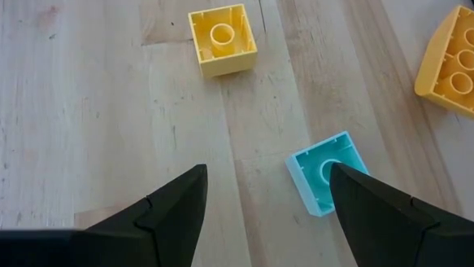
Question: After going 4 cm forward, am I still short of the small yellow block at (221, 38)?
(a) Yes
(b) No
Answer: (a)

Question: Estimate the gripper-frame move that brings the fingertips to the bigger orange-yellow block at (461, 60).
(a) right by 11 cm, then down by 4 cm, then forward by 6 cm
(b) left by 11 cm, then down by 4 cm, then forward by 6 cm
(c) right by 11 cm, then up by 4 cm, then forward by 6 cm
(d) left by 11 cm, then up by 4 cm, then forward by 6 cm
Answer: (c)

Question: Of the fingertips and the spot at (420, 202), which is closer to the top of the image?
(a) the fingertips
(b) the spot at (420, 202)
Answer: (a)

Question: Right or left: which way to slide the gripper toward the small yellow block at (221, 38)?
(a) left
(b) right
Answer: (a)

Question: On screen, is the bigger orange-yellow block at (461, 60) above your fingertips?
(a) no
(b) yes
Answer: (b)

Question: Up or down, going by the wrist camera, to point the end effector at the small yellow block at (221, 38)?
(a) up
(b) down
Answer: (a)

